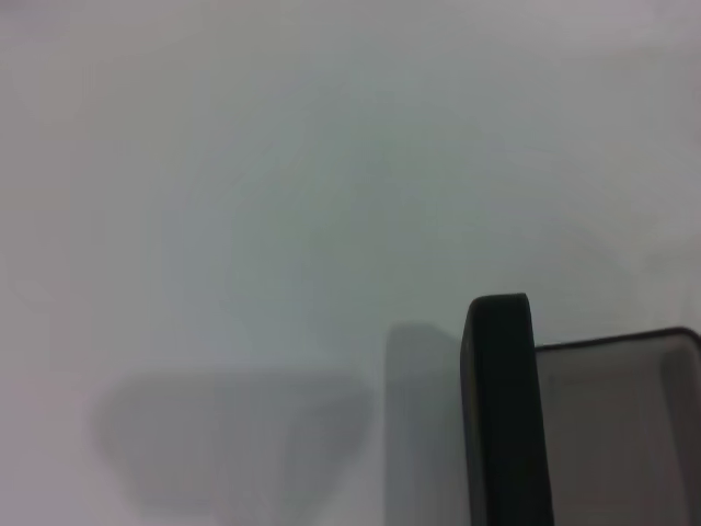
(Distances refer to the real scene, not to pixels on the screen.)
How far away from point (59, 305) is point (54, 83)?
10.8 centimetres

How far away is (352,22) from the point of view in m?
0.310

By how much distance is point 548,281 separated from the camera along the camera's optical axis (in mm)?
269

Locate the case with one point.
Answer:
[504,418]

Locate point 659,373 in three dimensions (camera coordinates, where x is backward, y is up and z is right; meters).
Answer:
(-0.257, -0.041, 0.121)

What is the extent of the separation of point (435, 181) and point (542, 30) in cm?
8.5

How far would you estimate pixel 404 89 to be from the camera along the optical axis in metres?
0.297

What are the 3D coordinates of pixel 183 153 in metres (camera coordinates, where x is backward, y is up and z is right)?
(-0.299, 0.050, -0.071)

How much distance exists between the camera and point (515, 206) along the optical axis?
0.281 meters

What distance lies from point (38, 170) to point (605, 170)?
9.74 inches

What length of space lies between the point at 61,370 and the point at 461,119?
0.198 meters

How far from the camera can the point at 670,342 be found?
0.260 m

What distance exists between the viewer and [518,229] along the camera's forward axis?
0.911 ft

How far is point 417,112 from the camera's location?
29.4cm

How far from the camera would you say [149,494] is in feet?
0.838
